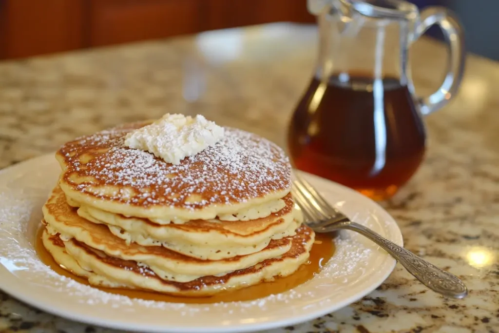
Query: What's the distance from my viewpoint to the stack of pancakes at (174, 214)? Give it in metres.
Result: 0.406 metres.
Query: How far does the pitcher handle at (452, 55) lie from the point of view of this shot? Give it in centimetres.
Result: 59.5 centimetres.
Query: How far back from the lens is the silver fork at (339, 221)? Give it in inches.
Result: 18.9 inches.
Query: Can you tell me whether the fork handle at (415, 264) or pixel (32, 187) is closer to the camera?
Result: The fork handle at (415, 264).
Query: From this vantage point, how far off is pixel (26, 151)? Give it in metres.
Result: 0.611 metres.
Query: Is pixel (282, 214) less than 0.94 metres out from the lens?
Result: Yes.
